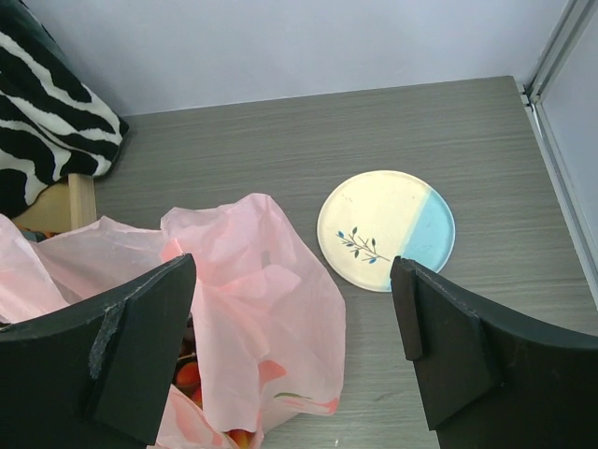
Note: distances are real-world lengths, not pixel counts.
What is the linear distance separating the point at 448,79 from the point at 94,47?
2.159ft

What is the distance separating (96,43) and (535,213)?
788 mm

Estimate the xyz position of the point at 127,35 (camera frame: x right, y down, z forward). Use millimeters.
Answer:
(-301, -328, 630)

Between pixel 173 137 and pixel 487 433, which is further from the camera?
pixel 173 137

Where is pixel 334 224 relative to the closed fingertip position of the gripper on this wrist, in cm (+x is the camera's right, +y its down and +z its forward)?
(5.8, -1.8, 43.8)

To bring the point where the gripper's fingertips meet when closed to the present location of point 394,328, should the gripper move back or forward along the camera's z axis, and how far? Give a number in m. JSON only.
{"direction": "forward", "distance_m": 0.360}

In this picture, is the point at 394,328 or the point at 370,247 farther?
the point at 370,247

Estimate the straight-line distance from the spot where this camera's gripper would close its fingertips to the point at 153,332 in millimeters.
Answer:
59

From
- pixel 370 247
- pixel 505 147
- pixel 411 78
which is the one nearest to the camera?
pixel 370 247

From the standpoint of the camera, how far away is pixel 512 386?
7.0cm

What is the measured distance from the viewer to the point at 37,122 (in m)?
0.588

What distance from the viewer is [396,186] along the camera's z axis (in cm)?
60.2

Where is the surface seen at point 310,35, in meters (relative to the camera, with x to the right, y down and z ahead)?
(0.017, -0.323, 0.624)

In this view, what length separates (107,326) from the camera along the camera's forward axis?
0.278 ft

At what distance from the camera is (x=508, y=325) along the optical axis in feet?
0.265

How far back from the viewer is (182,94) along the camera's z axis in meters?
0.742

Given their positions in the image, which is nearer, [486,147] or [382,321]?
[382,321]

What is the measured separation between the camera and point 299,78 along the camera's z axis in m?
0.702

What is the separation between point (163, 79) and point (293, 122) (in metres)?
0.267

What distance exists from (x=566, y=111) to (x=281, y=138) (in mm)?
488

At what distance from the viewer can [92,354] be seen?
0.258 ft

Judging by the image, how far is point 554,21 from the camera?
59.3 centimetres

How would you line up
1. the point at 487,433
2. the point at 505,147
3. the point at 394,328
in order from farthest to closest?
the point at 505,147
the point at 394,328
the point at 487,433

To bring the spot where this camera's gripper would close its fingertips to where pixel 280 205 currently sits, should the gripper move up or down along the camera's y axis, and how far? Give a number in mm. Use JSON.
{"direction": "up", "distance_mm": 50}

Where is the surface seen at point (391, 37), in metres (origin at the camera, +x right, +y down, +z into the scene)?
(0.156, -0.320, 0.626)

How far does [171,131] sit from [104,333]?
73.5 centimetres

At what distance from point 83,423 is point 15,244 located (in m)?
0.252
